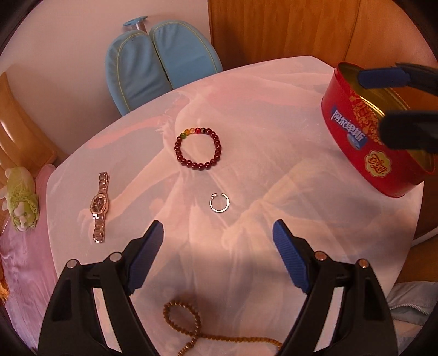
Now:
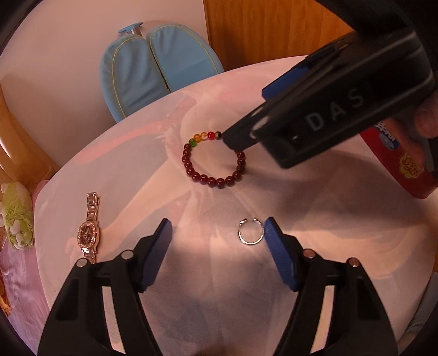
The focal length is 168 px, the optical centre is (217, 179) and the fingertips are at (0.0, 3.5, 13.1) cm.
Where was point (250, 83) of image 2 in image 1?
[238, 85]
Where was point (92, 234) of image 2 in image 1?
[103, 203]
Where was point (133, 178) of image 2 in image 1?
[136, 161]
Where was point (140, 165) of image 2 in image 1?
[142, 151]
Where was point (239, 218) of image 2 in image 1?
[211, 192]
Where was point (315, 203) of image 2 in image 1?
[274, 186]
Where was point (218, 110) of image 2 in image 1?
[206, 109]
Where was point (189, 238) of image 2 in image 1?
[175, 206]
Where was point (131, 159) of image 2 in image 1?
[135, 146]
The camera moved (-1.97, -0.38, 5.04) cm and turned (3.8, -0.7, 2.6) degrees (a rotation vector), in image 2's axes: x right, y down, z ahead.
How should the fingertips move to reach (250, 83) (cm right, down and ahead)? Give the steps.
In image 1: (238, 85)
Lens distortion: too large to triangulate
Depth by eye ≈ 22.9 cm
Right of the camera ≈ 5.1 cm
Down from the camera ≈ -15.0 cm
Offset = (right, down, depth) − fingertips = (5.1, -15.0, 22.9) − (0.0, 3.5, 13.1) = (5.1, -18.5, 9.8) cm
Between the fingers? no
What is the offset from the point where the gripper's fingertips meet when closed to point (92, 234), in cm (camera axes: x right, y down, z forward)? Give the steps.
In image 1: (103, 203)
Lens distortion: too large to triangulate
Depth by eye ≈ 12.0 cm
Right of the camera ≈ -11.7 cm
Down from the camera ≈ 5.1 cm
Offset = (right, down, depth) − fingertips = (-11.7, 5.1, 12.0) − (0.0, 3.5, 13.1) = (-11.7, 1.6, -1.1) cm
Between the fingers? no
